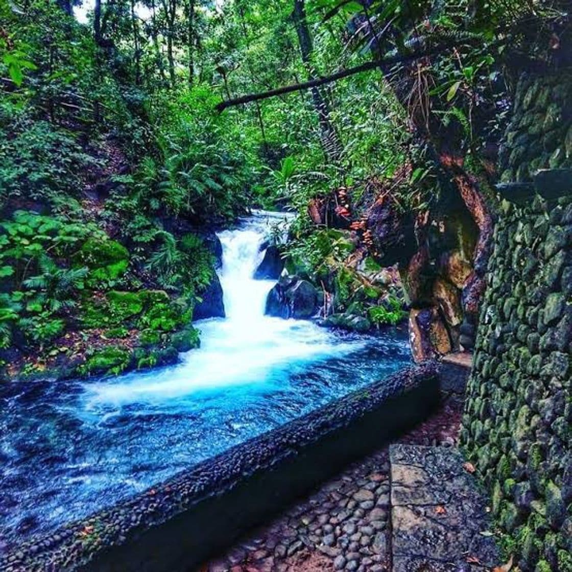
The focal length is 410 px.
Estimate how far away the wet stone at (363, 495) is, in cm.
332.9
